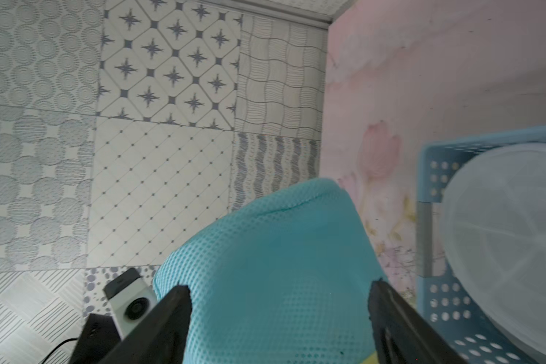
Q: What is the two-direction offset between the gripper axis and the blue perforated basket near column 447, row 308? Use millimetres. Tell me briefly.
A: It's 198mm right and 189mm down in the gripper's frame.
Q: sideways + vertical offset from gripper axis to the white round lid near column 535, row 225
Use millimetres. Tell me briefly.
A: Shift 234mm right and 65mm down.
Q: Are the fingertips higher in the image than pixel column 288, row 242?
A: No.
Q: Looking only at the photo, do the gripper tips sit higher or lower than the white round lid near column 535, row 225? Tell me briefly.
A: The gripper tips are lower in the photo.
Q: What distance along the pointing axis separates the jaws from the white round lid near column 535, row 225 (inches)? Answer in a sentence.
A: Along the gripper's pointing direction, the white round lid near column 535, row 225 lies ahead of the fingertips by 4.4in.
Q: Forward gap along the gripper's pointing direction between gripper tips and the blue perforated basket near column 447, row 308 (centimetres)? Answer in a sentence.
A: The forward offset of the blue perforated basket near column 447, row 308 from the gripper's fingertips along the gripper's pointing direction is 12.2cm.
